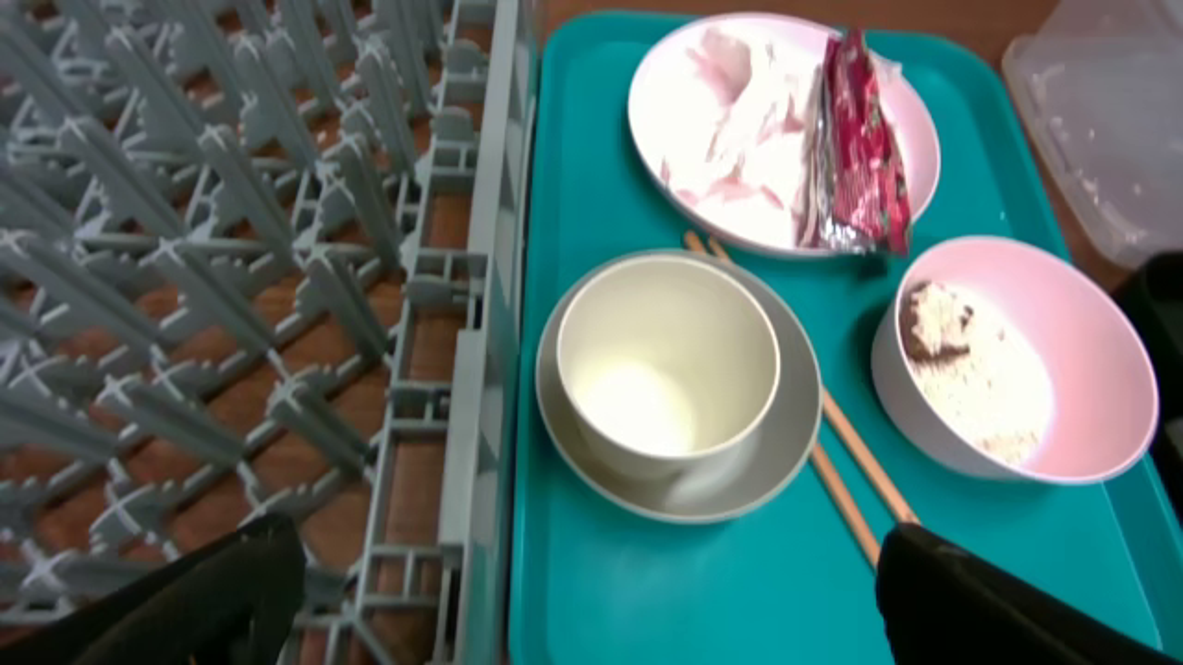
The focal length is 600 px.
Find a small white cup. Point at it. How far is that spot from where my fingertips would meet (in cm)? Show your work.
Where the fingertips would meet: at (587, 547), depth ≈ 9.5 cm
Small white cup: at (668, 338), depth ≈ 21.3 cm
Forward = object depth - fingertip depth = 21.3 - 9.5 = 11.8 cm
Right of the fingertips ≈ 2.7 cm
Down from the fingertips ≈ -3.2 cm
Distance = √(forward² + right² + down²) = √(11.8² + 2.7² + (-3.2)²) = 12.5 cm
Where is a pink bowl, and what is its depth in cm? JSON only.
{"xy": [1078, 331], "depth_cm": 29.0}
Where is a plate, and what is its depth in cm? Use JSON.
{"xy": [708, 495], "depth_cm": 23.1}
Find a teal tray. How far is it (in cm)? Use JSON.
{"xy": [647, 592], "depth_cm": 25.5}
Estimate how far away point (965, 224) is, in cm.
35.8
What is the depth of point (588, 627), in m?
0.25
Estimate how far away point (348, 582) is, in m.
0.24
